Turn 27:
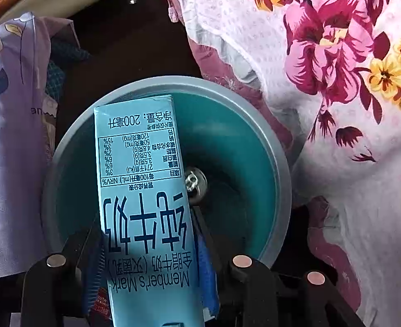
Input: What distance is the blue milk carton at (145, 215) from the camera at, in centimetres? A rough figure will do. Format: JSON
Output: {"value_cm": 10}
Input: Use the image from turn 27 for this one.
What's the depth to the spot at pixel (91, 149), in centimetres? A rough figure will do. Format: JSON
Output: {"value_cm": 26}
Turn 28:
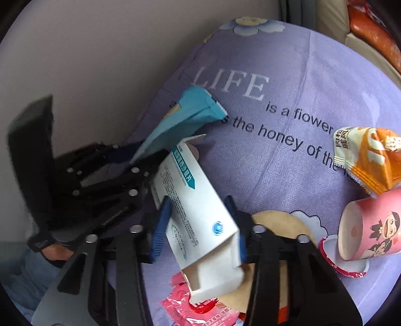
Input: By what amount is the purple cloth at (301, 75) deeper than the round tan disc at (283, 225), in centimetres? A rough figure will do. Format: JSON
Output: {"value_cm": 3}
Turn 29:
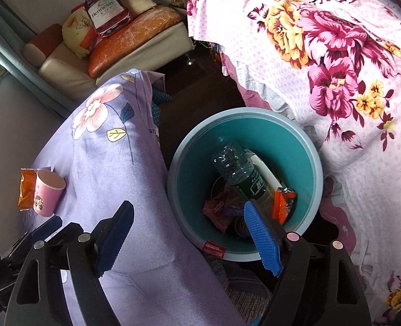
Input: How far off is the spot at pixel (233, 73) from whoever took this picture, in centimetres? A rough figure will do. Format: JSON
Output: {"value_cm": 55}
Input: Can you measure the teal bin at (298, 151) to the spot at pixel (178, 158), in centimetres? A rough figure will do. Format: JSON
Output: {"value_cm": 20}
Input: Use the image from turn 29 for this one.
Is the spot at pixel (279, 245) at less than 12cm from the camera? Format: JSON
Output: {"value": true}
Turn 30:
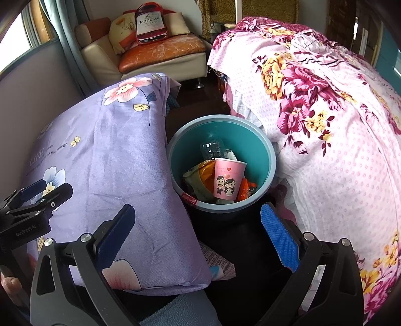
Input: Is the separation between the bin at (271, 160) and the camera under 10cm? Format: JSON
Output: {"value": false}
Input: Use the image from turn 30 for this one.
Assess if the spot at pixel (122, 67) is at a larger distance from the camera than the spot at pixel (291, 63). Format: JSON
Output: {"value": true}
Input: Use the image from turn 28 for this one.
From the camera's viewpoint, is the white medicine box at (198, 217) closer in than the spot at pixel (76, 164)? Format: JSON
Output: {"value": true}
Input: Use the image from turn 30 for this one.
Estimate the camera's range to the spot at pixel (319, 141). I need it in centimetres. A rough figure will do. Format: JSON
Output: {"value_cm": 22}
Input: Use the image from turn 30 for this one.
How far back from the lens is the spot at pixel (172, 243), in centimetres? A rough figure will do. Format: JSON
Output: {"value_cm": 18}
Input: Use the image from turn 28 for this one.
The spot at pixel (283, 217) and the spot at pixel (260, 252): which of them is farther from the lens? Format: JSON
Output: {"value": "spot at pixel (283, 217)"}
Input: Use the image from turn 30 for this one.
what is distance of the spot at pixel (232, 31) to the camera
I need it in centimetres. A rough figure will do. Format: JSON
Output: {"value_cm": 51}
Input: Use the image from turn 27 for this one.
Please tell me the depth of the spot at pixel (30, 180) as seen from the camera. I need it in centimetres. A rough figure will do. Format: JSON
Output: {"value_cm": 21}
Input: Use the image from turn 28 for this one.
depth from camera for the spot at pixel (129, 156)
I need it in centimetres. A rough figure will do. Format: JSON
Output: {"value_cm": 17}
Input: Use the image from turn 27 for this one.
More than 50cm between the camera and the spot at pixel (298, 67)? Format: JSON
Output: {"value": false}
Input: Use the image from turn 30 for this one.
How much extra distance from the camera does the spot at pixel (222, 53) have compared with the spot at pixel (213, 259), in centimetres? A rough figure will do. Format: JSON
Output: {"value_cm": 26}
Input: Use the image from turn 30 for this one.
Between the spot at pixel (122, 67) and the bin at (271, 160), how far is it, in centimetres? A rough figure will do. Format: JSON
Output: {"value_cm": 111}
